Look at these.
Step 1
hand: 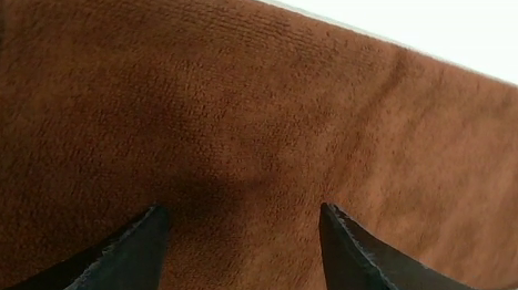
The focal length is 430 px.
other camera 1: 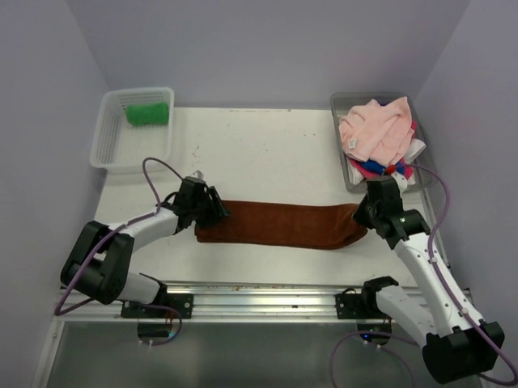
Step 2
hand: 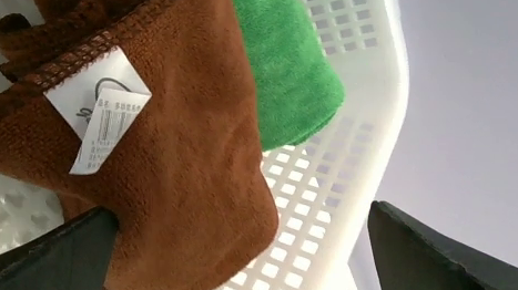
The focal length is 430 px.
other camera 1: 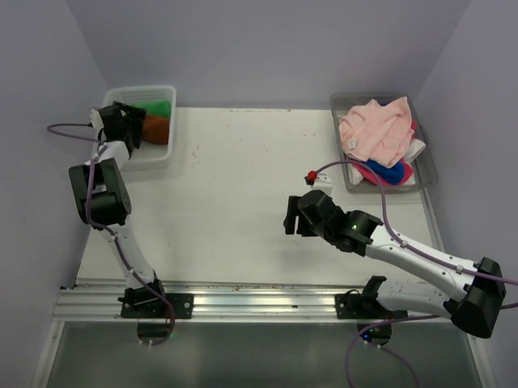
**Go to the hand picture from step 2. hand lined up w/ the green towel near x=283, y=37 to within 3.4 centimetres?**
Yes.

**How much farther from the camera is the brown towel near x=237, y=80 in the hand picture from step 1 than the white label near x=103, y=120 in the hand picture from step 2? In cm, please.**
2.3 centimetres.

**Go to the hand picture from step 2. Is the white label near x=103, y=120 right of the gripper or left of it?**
Left.

